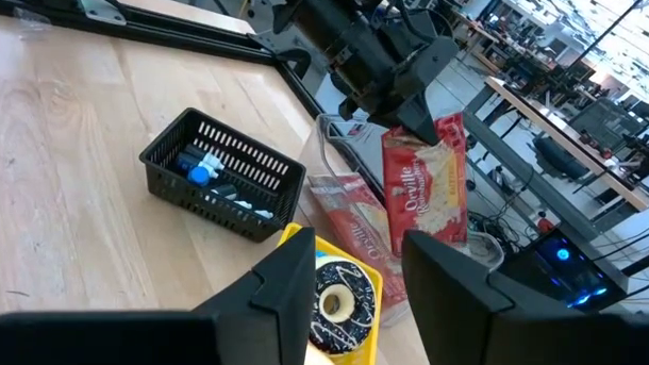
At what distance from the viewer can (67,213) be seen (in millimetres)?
295

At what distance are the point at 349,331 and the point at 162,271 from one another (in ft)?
0.558

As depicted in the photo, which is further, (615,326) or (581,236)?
(581,236)

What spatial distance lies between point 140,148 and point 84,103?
0.084 m

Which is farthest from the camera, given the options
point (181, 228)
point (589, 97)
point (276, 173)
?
point (589, 97)

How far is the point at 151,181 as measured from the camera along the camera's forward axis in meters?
0.328

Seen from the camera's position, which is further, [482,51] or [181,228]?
[482,51]

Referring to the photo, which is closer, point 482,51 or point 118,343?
point 118,343

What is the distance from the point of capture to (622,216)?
2136mm

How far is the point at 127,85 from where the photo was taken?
1.457ft

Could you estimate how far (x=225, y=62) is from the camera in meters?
0.614

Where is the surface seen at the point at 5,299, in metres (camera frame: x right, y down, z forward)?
(-0.218, 0.080, 0.234)

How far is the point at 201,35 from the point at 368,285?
1.743 ft

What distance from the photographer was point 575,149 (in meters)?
2.052

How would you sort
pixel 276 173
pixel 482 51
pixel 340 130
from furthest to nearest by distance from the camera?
pixel 482 51
pixel 340 130
pixel 276 173

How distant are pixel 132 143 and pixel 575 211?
247.8 centimetres

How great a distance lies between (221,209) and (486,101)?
8.608 feet

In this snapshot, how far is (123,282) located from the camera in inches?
11.00

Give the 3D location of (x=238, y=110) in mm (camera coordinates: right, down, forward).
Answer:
(-132, -112, 533)

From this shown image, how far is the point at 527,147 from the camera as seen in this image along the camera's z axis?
2.914m

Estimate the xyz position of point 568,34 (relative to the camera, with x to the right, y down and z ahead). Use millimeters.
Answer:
(2532, -1533, 3543)

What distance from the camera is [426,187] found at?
1.167 feet

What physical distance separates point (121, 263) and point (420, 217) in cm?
28.2
